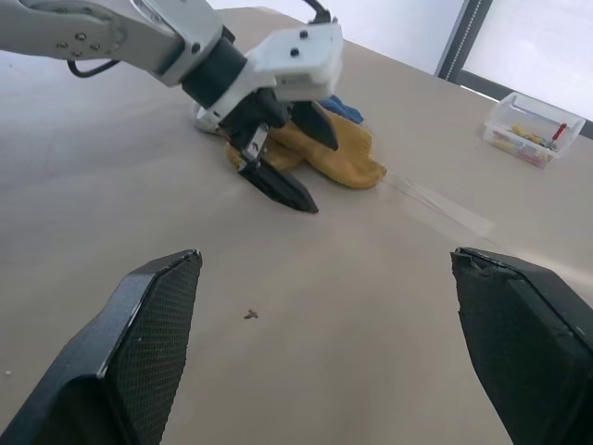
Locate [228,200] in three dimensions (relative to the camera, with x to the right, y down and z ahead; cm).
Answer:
(-5.3, -1.8, 31.1)

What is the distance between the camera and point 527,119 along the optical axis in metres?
0.516

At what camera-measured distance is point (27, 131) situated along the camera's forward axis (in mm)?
330

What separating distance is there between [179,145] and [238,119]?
0.092 metres

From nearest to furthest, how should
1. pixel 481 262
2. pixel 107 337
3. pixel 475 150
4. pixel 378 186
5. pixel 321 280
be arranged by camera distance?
1. pixel 107 337
2. pixel 481 262
3. pixel 321 280
4. pixel 378 186
5. pixel 475 150

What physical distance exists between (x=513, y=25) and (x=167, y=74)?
0.771 m

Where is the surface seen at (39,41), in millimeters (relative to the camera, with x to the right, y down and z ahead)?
(-148, -107, 214)

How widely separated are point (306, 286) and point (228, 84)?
0.534 feet

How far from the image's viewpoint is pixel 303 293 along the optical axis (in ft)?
0.824

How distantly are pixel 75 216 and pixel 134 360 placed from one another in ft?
0.802

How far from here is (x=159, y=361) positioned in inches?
2.80

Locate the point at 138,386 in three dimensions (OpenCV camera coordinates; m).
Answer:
(-0.026, 0.028, 0.063)

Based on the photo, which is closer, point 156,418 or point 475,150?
point 156,418

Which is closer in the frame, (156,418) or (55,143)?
(156,418)

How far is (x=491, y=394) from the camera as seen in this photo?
0.078m

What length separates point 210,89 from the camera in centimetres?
28.1

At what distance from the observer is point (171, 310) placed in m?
0.080

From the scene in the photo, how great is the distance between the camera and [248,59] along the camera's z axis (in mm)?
278

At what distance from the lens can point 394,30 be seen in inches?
33.71

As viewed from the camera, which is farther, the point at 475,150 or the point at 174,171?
the point at 475,150

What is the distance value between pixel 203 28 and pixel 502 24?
0.747 meters

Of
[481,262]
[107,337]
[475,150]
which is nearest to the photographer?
[107,337]

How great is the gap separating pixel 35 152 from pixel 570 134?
624mm
